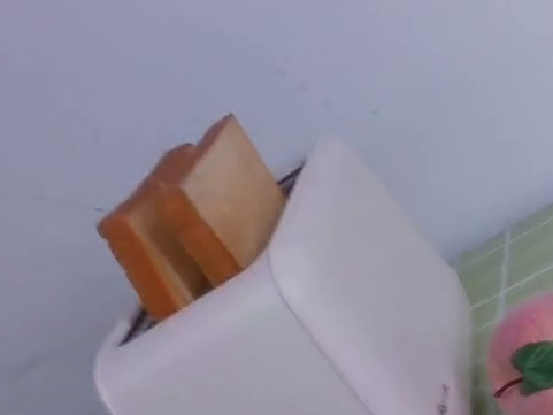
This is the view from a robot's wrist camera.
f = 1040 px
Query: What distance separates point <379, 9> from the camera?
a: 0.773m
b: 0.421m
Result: a: 0.773m
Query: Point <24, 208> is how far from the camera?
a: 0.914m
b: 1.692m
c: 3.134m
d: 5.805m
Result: a: 0.914m
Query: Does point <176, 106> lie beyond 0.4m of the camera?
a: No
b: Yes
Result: b: Yes
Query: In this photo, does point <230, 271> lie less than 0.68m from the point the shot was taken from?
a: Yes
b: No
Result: a: Yes
